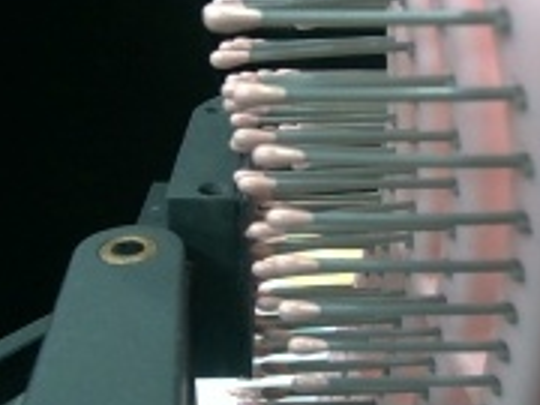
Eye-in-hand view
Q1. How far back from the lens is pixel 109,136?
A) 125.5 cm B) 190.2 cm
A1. A

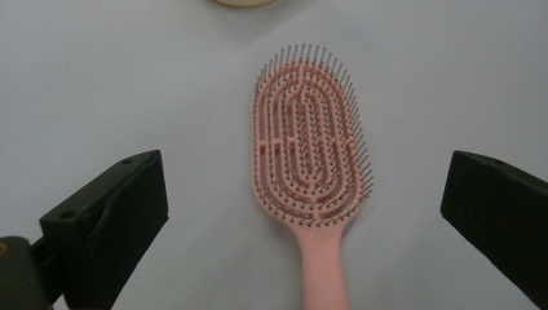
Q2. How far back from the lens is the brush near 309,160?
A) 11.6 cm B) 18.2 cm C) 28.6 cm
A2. B

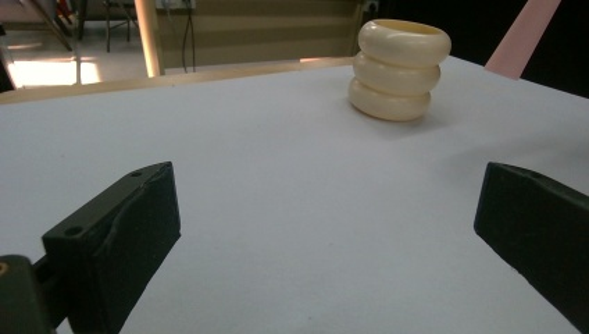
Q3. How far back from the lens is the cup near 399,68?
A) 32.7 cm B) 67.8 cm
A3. A

